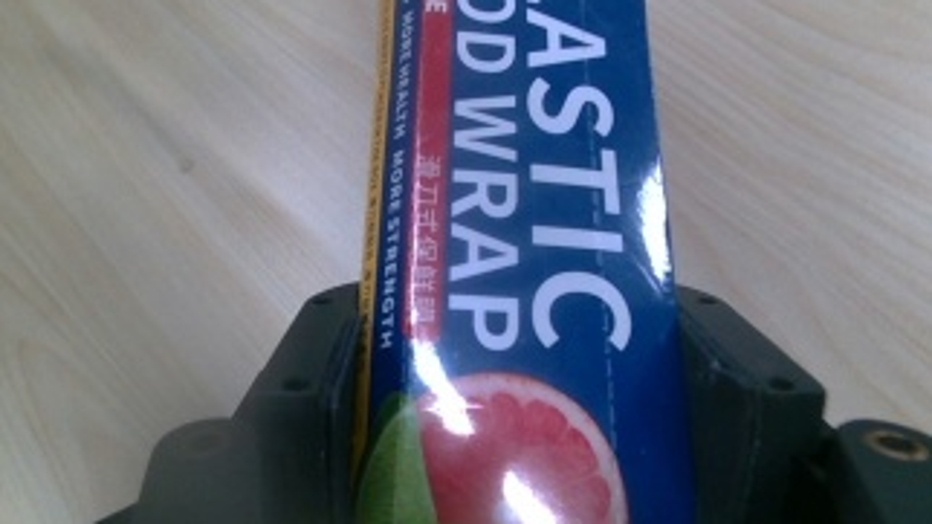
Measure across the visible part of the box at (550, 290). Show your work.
True span ~ 4.1 cm
Opposite edges: (363, 289), (672, 292)
Apparent span = sqrt((672 - 363)**2 + (292 - 289)**2) = 309 px
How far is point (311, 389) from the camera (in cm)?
7.0
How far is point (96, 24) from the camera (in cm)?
26.5
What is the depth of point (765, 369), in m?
0.073
